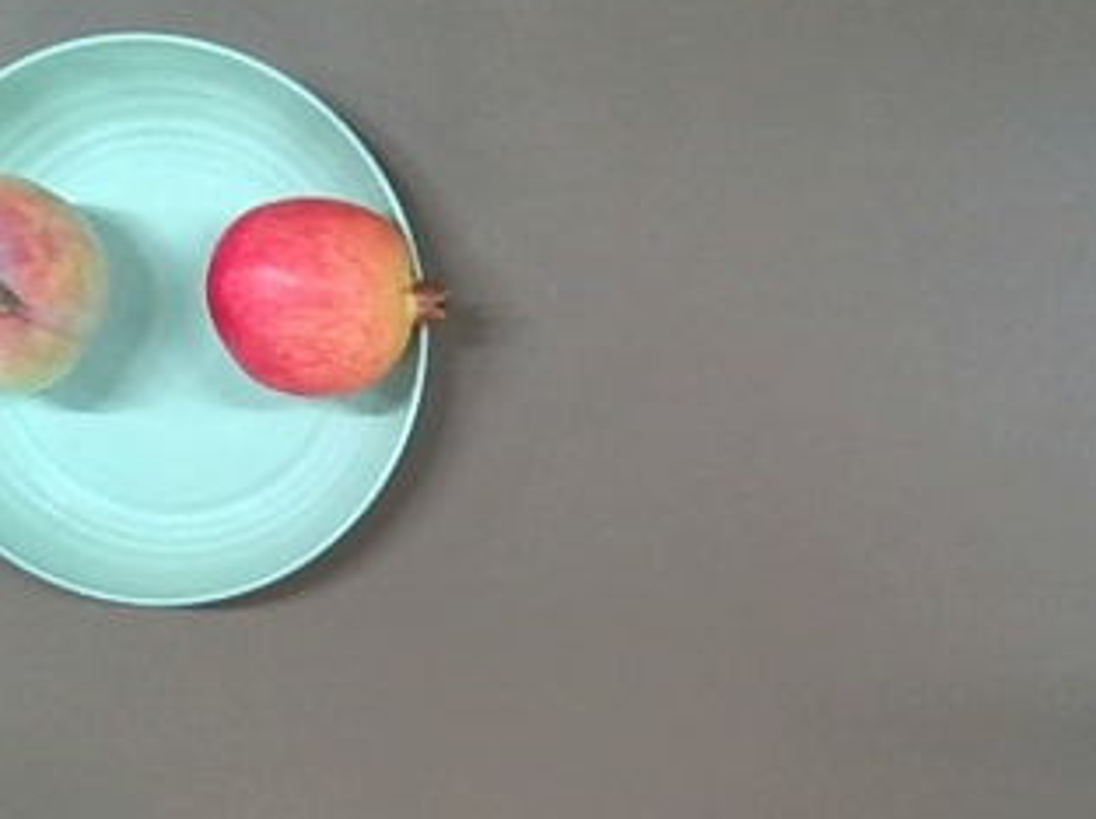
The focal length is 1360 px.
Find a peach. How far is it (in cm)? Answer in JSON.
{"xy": [1, 267], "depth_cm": 50.6}
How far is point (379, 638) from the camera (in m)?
0.59
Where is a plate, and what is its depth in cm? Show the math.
Position in the image: (155, 477)
Opposite edges: (148, 36), (148, 603)
Span in pixels = 603 - 36 = 567 px
Actual span ~ 22.8 cm
Depth = focal length * actual span / span in pixels = 1360 * 22.8 / 567 = 54.7 cm
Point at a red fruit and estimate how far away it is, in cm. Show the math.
Position in the image: (320, 299)
Opposite edges: (255, 210), (380, 379)
Span in pixels = sqrt((380 - 255)**2 + (379 - 210)**2) = 210 px
Actual span ~ 7.6 cm
Depth = focal length * actual span / span in pixels = 1360 * 7.6 / 210 = 49.2 cm
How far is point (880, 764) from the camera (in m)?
0.59
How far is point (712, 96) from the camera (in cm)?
55.0
